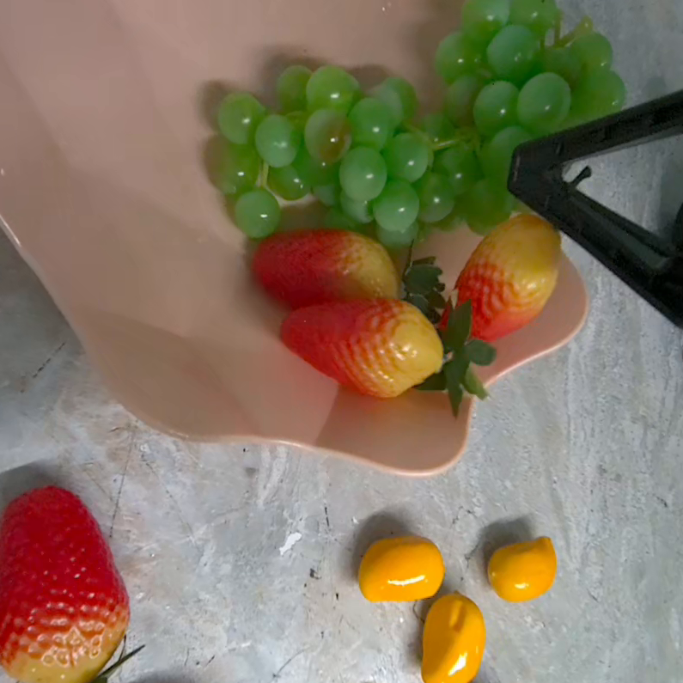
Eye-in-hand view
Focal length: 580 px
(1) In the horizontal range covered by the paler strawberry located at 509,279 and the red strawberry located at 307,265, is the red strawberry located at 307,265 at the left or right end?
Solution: left
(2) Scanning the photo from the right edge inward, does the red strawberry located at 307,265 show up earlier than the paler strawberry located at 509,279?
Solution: no
